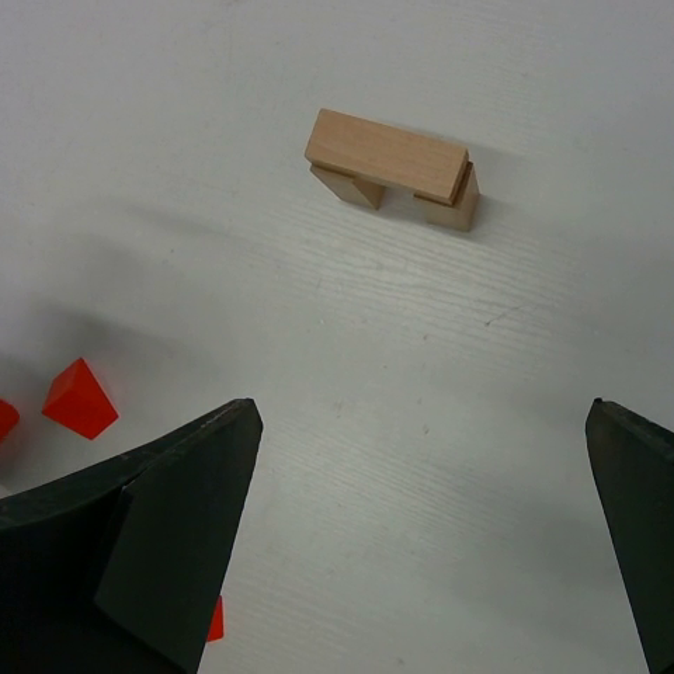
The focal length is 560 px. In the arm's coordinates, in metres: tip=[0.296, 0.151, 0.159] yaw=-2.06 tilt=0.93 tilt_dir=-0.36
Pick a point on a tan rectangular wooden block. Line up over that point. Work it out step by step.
Tan rectangular wooden block: at (378, 153)
Going straight down, the gripper lands at: (470, 391)
Offset right in the image ≈ -0.036 m
Offset up in the image ≈ 0.112 m
Image right, in the arm's axes = (cos(yaw), sin(yaw)) = (cos(-2.06), sin(-2.06)) = (-0.470, -0.883)
Image up, in the arm's axes = (-sin(yaw), cos(yaw)) = (0.883, -0.470)
Move = offset right × image right + offset up × image up = -0.036 × (-0.470, -0.883) + 0.112 × (0.883, -0.470) = (0.116, -0.021) m
New position = tip + move = (0.296, 0.151) + (0.116, -0.021) = (0.412, 0.130) m
Length of the move = √(0.116² + (-0.021)²) = 0.118 m
Lined up to begin with (within 0.02 m)? 0.118 ≥ 0.02, so no
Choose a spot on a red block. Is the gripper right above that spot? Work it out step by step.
Red block: at (79, 406)
Going straight down, the gripper lands at: (470, 391)
Offset right in the image ≈ -0.235 m
Offset up in the image ≈ -0.010 m
Image right, in the arm's axes = (cos(yaw), sin(yaw)) = (cos(-2.06), sin(-2.06)) = (-0.470, -0.883)
Image up, in the arm's axes = (-sin(yaw), cos(yaw)) = (0.883, -0.470)
Move = offset right × image right + offset up × image up = -0.235 × (-0.470, -0.883) + (-0.010) × (0.883, -0.470) = (0.102, 0.212) m
New position = tip + move = (0.296, 0.151) + (0.102, 0.212) = (0.398, 0.363) m
Length of the move = √(0.102² + 0.212²) = 0.235 m
Lined up (within 0.02 m)? 0.235 ≥ 0.02, so no
